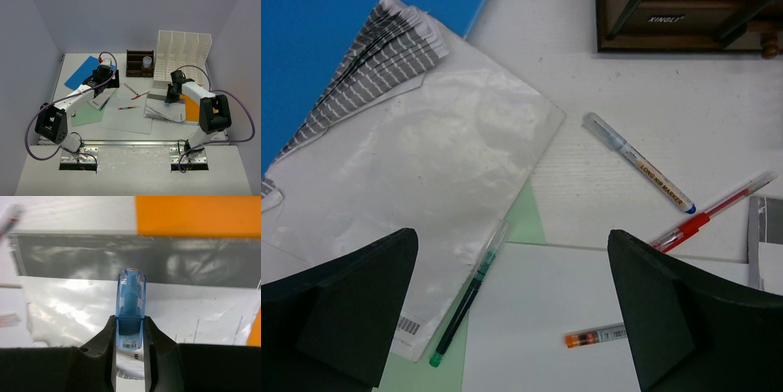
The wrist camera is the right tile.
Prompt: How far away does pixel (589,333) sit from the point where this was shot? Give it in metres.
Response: 0.286 metres.

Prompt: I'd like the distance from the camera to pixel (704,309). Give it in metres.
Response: 0.071 metres.

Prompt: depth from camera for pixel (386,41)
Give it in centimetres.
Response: 23.7 centimetres.

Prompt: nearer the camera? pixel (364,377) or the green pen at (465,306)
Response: Pixel (364,377).

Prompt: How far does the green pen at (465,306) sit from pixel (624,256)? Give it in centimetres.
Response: 18.8 centimetres.

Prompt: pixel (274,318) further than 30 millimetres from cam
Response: Yep.

